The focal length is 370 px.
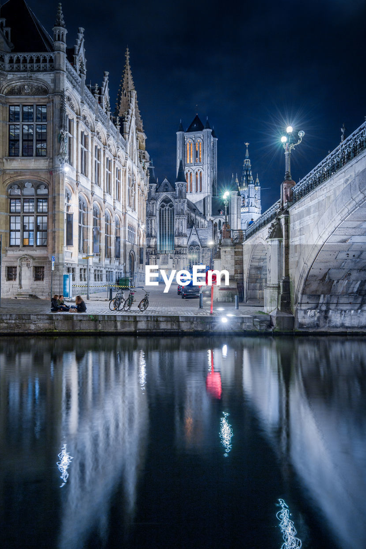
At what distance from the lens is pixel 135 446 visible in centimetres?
551

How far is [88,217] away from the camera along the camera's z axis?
30.8 m

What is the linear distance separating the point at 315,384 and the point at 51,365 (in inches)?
284

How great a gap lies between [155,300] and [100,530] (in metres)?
22.9

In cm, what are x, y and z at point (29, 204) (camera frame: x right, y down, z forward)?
(-1058, -482, 2539)

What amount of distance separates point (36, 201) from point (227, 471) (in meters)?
24.2

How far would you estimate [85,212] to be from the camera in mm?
30531

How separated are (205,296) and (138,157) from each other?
27.6 m

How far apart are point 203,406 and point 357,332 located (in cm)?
1128

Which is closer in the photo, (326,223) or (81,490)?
(81,490)

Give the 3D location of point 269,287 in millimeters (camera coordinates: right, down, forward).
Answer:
(3998, 581, 17021)

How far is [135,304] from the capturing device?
22.4m

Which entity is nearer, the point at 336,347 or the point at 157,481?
the point at 157,481

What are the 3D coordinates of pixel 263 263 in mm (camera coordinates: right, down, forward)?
(5589, -749, 25627)

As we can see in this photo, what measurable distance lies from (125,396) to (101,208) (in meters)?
28.5

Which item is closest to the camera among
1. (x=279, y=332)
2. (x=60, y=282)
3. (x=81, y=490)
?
(x=81, y=490)

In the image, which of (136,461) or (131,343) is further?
(131,343)

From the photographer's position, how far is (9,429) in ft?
19.9

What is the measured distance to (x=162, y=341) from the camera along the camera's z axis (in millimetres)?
14583

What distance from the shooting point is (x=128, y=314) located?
16139 mm

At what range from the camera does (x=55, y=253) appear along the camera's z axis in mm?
24505

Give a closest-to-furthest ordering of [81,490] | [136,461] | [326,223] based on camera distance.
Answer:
[81,490]
[136,461]
[326,223]

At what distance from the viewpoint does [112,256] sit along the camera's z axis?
3687 centimetres
